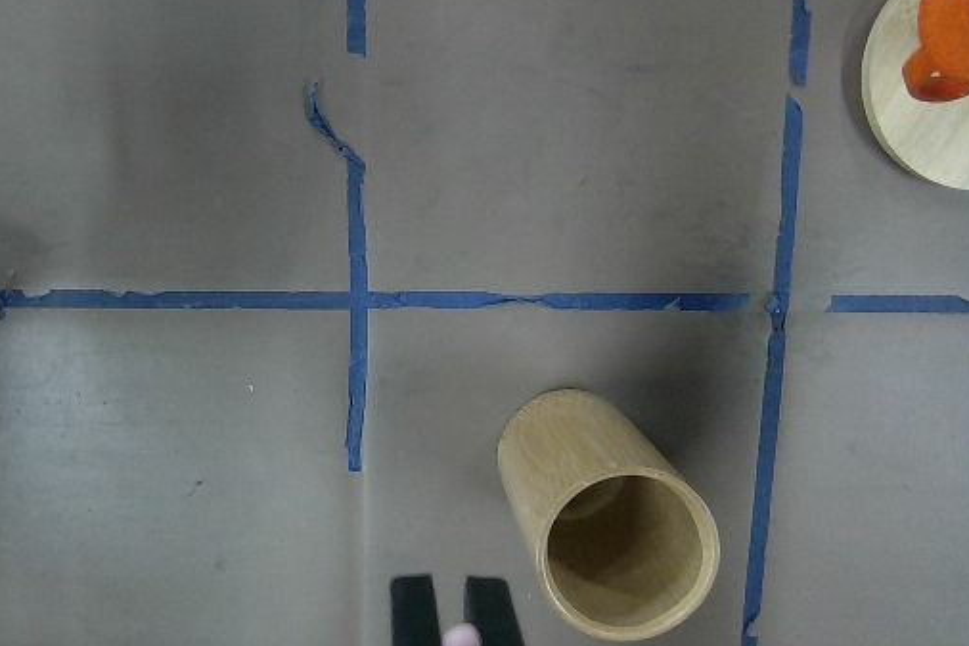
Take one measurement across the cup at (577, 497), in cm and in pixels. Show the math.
Physical size ≈ 13.7 cm
Edge pixels: (510, 424), (686, 616)
Size in the image = sqrt((686 - 510)^2 + (616 - 424)^2) = 260 px
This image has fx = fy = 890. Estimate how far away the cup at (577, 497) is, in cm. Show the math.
Distance = focal length * physical size / size in the image = 890 * 13.7 / 260 = 46.9 cm
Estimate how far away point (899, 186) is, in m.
0.48
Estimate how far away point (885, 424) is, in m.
0.51
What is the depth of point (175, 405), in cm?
51.0
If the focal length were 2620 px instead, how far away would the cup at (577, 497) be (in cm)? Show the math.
Distance = focal length * physical size / size in the image = 2620 * 13.7 / 260 = 138.1 cm
